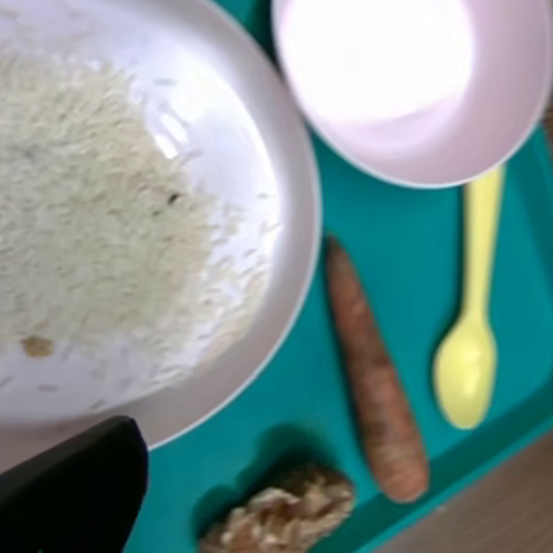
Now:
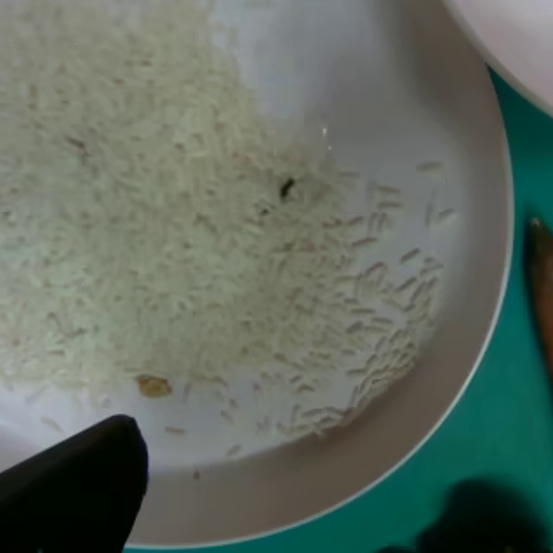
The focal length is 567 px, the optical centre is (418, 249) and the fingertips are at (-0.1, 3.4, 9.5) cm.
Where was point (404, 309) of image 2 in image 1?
[243, 290]
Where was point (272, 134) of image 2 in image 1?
[164, 164]
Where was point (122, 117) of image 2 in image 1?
[61, 139]
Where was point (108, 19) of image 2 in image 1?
[58, 77]
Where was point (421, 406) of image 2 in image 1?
[250, 355]
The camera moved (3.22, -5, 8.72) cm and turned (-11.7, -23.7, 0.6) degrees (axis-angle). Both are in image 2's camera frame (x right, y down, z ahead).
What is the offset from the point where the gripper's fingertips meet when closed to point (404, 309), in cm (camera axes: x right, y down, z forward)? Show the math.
In image 1: (243, 290)
Lens distortion: small
Without the rotation = (243, 290) rotated by (11.7, 23.7, -0.6) degrees = (483, 173)
Parallax in y = 173 - 309 = -136 px
Pixels from centre = 173 - 249 = -76 px
Depth = (focal length * move down - pixels from centre * move ahead) / parallax = (567 * (-5) - (-76) * 8.72) / (-136) = (-2835 - (-662.72)) / (-136) = -2172.28 / (-136) = 16.0 cm
Right of the camera = (x - centre x) * depth / focal length = (404 - 418) * 16.0 / 567 = -0.4 cm
Down from the camera = (y - centre y) * depth / focal length = (309 - 249) * 16.0 / 567 = 1.7 cm
From the fingertips = (right, down, depth) - fingertips = (-0.4, 1.7, 16.0) - (-0.1, 3.4, 9.5) = (-0.3, -1.7, 6.5) cm
Is that point where the fingertips would close? no
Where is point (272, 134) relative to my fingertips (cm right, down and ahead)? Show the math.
In image 1: (164, 164)
Lens distortion: small
Without the rotation = (164, 164) rotated by (11.7, 23.7, -0.6) degrees = (407, 54)
Parallax in x = 407 - 272 = 135 px
Pixels from centre = 407 - 418 = -11 px
Depth = (focal length * move right - pixels from centre * move ahead) / parallax = (567 * 3.22 - (-11) * 8.72) / 135 = (1825.74 - (-95.92)) / 135 = 1921.66 / 135 = 14.2 cm
Right of the camera = (x - centre x) * depth / focal length = (272 - 418) * 14.2 / 567 = -3.7 cm
Down from the camera = (y - centre y) * depth / focal length = (134 - 249) * 14.2 / 567 = -2.9 cm
From the fingertips = (right, down, depth) - fingertips = (-3.7, -2.9, 14.2) - (-0.1, 3.4, 9.5) = (-3.6, -6.3, 4.7) cm
Is that point where the fingertips would close? no
